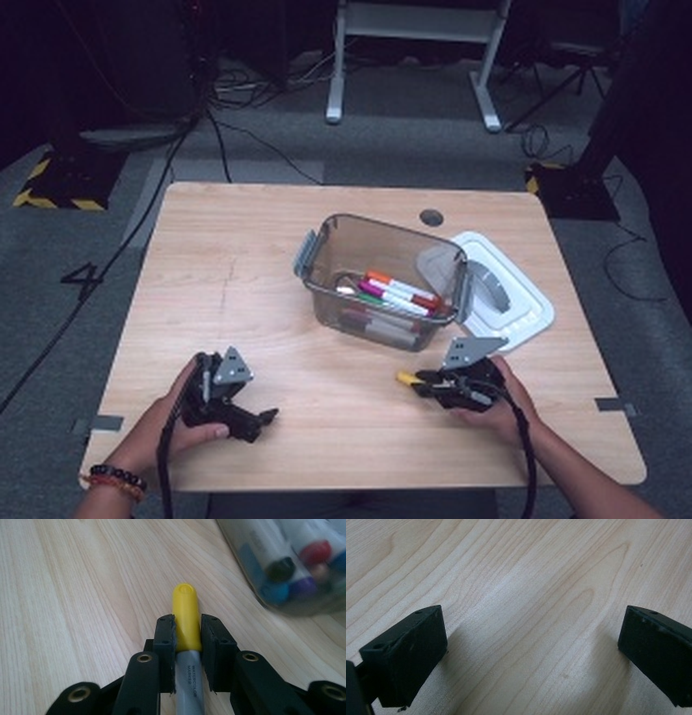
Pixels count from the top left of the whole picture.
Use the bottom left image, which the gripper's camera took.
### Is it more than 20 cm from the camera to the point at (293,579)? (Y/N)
N.

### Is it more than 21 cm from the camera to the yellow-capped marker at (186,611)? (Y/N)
N.

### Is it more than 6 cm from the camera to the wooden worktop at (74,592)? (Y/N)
Y.

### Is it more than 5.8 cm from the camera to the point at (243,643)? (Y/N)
Y.

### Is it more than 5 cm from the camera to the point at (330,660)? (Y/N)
Y.

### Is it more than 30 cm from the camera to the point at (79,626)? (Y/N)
N.

